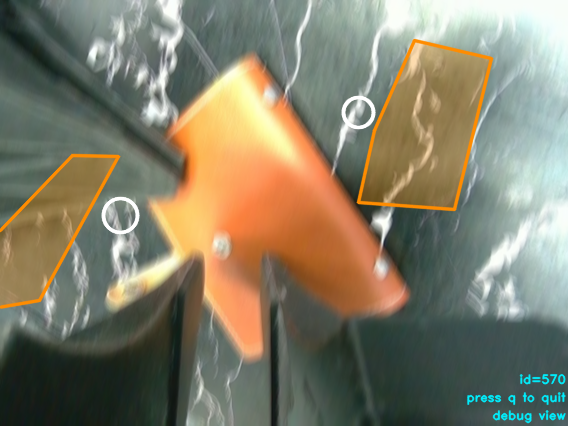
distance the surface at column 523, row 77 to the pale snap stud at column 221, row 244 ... 11.5 centimetres
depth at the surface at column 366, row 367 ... 3.2 centimetres
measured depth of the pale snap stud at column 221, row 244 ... 15.7 centimetres
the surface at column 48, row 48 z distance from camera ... 10.9 centimetres
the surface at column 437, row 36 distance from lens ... 12.1 centimetres
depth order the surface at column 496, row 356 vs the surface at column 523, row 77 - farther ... the surface at column 523, row 77
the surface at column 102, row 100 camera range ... 12.5 centimetres
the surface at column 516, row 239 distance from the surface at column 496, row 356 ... 11.4 centimetres
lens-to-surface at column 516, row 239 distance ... 13.2 centimetres
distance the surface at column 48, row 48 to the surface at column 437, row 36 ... 11.7 centimetres
